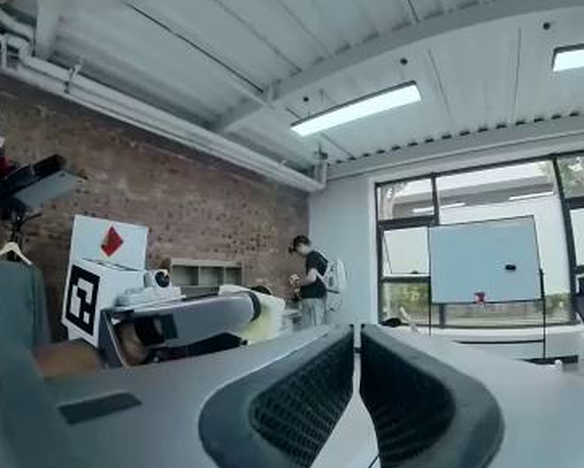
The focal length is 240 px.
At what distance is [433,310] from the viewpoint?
2895mm

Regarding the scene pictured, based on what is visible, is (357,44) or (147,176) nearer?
(357,44)

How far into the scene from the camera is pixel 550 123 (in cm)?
165.3

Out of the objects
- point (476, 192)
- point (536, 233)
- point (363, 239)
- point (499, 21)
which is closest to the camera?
point (499, 21)

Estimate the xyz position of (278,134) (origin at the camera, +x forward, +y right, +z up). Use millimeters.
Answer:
(2995, -207, 1250)

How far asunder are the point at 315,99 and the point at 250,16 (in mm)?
1036

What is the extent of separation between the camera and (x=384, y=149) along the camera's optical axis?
3135 mm

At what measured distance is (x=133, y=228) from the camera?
5.619 ft

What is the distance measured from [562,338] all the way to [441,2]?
3544mm

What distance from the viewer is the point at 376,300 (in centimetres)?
337.1

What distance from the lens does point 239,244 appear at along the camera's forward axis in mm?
3147

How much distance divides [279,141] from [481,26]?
2603 mm

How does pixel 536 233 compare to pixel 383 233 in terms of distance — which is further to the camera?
pixel 383 233

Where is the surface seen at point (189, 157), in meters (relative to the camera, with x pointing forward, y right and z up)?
(2.689, -1.180, 0.834)

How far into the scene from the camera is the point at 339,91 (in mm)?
2046

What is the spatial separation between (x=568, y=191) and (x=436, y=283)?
6.979 ft

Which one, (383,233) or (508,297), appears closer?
(508,297)

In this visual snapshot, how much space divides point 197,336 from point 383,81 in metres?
2.35

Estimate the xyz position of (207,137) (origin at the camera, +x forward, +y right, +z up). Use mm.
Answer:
(2409, -893, 952)

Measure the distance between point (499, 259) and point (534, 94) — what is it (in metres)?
1.78

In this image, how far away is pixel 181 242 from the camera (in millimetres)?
2607

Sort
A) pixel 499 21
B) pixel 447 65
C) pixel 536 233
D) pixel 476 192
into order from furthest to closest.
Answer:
pixel 476 192, pixel 536 233, pixel 447 65, pixel 499 21

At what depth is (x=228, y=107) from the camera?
8.145 ft
